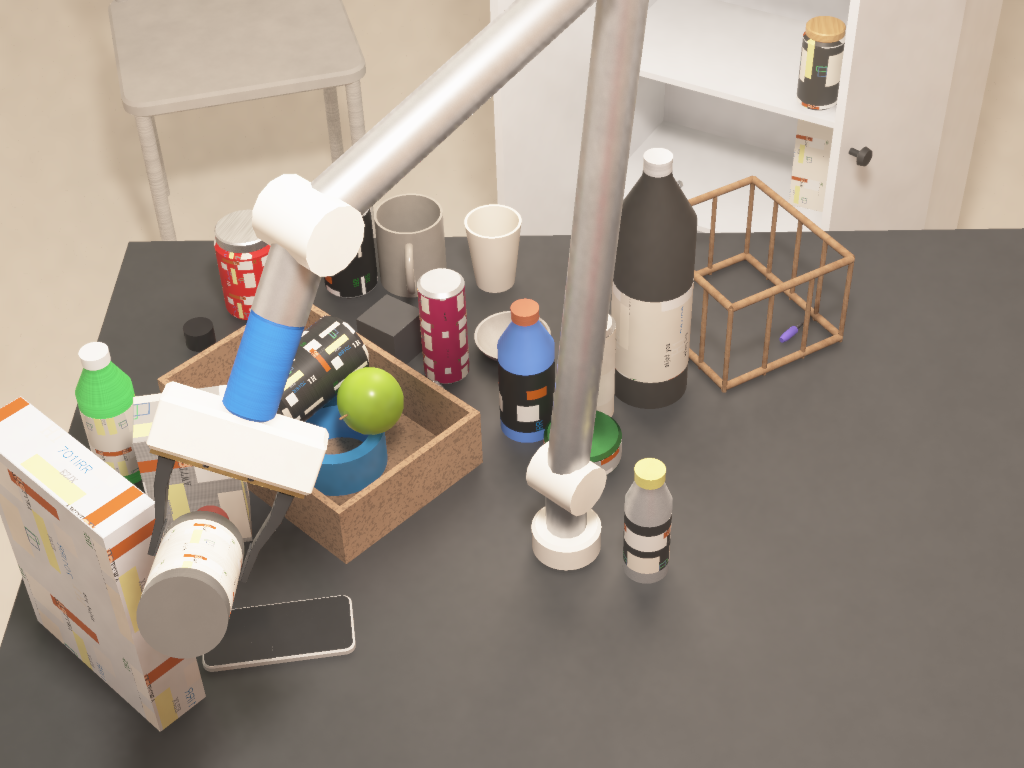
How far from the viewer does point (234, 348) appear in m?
1.77

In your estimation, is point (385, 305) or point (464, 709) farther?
point (385, 305)

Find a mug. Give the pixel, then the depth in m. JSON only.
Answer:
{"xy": [408, 248], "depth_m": 1.864}

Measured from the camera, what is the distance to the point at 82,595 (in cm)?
140.7

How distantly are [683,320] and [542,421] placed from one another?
18.9 centimetres

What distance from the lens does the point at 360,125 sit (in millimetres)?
2903

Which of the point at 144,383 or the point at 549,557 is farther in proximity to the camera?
the point at 144,383

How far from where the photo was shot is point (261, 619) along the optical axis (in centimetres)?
154.7

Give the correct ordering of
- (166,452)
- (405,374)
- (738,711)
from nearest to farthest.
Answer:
(166,452)
(738,711)
(405,374)

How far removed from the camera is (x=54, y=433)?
1375 mm

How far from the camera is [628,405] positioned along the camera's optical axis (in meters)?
1.77

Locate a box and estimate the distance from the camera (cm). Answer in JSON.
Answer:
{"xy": [87, 559], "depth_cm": 134.1}

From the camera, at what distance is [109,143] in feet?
11.48

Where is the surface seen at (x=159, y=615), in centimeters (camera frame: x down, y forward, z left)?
(16.3, 110.3, 24.8)

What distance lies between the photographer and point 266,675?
150.6 centimetres

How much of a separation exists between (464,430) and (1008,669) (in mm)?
592

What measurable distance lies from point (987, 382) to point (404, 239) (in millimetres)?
697

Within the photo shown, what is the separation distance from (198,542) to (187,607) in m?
0.06

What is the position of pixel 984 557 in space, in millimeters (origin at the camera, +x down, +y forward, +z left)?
(176, 1594, -480)
